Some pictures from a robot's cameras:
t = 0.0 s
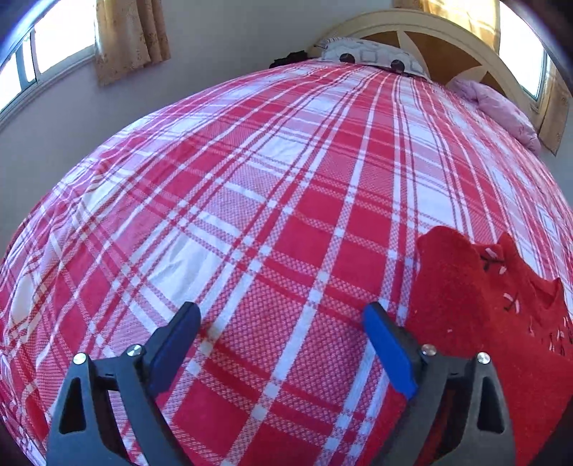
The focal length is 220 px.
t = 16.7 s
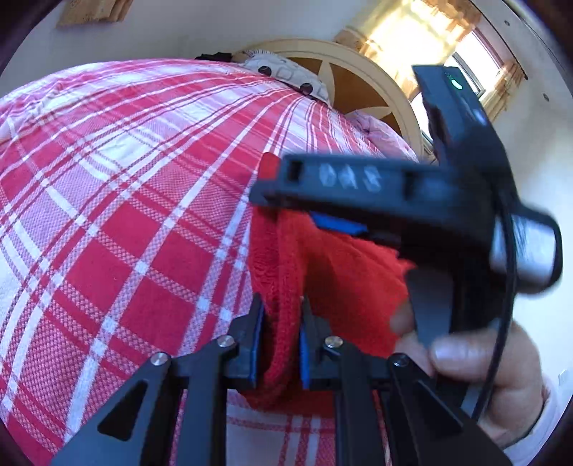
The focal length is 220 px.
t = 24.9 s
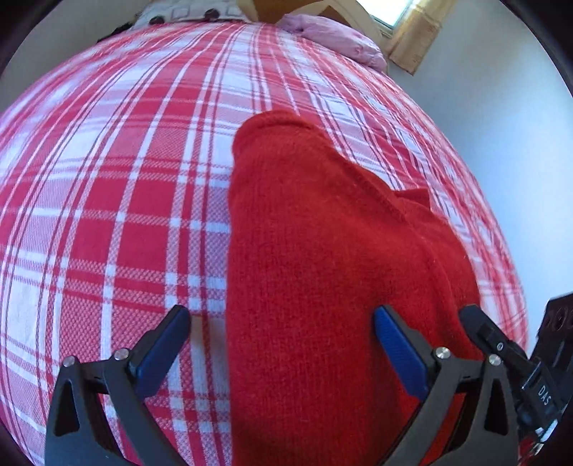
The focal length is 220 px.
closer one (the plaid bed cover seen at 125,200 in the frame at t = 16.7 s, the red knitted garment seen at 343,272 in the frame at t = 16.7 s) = plaid bed cover
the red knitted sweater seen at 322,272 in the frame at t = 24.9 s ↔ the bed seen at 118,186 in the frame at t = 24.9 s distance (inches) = 6
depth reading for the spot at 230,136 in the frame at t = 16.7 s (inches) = 10
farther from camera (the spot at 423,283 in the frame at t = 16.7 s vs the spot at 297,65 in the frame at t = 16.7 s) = spot at 297,65 in the frame at t = 16.7 s
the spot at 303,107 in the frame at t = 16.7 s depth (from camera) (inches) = 29
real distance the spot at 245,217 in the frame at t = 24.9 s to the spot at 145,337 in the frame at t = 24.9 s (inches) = 3
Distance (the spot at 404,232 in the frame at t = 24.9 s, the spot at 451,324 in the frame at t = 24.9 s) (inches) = 3
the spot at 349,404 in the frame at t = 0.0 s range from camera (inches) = 3
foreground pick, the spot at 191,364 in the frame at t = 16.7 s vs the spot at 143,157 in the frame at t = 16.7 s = spot at 191,364 in the frame at t = 16.7 s
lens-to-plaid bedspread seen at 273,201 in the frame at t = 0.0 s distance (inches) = 7
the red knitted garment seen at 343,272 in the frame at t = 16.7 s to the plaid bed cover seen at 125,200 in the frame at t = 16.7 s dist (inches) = 7
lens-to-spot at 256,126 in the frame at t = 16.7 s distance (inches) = 13
